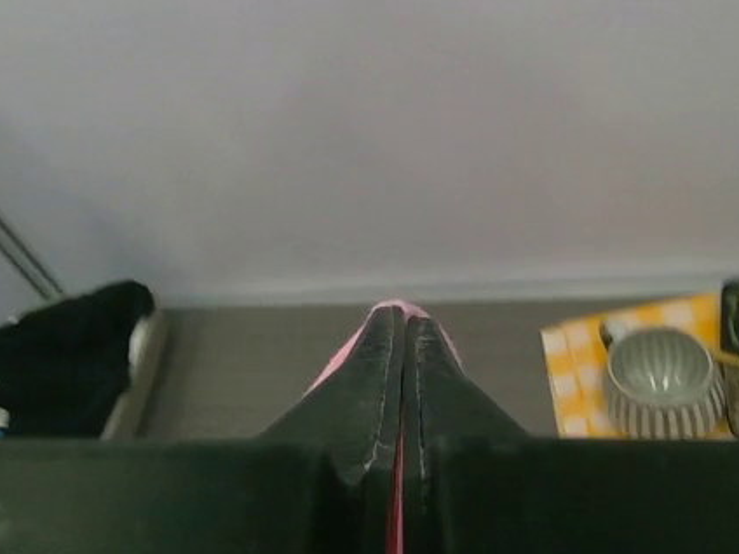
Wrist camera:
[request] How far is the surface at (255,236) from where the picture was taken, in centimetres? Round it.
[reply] Roughly 87 centimetres from the viewpoint.
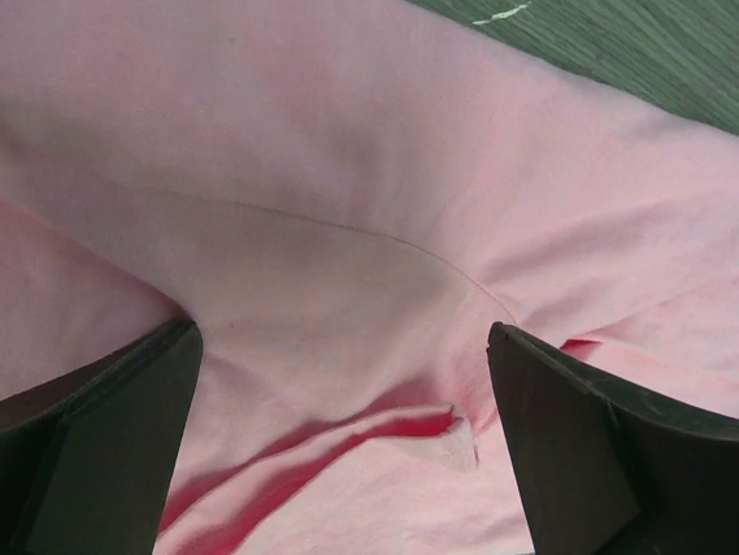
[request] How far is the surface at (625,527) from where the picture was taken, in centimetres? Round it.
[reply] Roughly 8 centimetres from the viewpoint.
